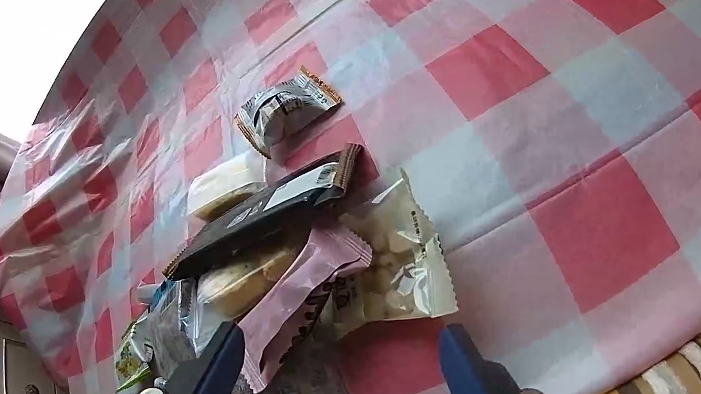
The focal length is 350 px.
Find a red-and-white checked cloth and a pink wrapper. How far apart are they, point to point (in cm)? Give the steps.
Red-and-white checked cloth: at (572, 61), depth ~ 14.4 cm
Pink wrapper: at (285, 315), depth ~ 14.4 cm
Gap in the image plane ~ 19.6 cm
Depth gap = 14.4 - 14.4 = 0.0 cm
Distance = sqrt(gap in the image plane**2 + depth gap**2) = sqrt(19.6**2 + 0.0**2) = 19.6 cm
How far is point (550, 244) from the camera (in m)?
0.13
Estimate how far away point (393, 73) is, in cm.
20.9
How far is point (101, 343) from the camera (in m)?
0.34
